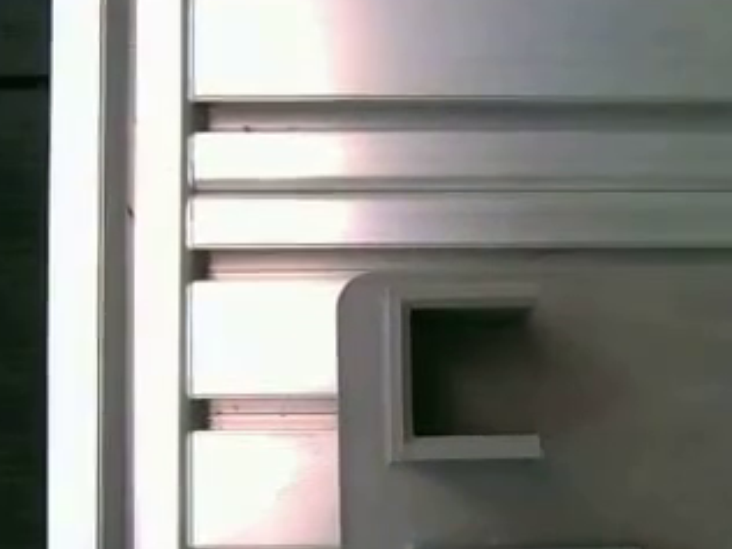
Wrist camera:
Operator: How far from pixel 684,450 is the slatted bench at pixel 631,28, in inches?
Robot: It comes to 4.5 in.
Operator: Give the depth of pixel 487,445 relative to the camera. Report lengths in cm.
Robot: I'd say 19.5 cm.
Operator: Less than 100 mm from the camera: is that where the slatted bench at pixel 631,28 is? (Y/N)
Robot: N
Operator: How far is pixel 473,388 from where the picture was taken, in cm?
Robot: The depth is 23.6 cm.
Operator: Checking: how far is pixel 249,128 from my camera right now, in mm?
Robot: Looks like 260 mm.
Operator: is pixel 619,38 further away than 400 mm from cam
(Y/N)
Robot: N
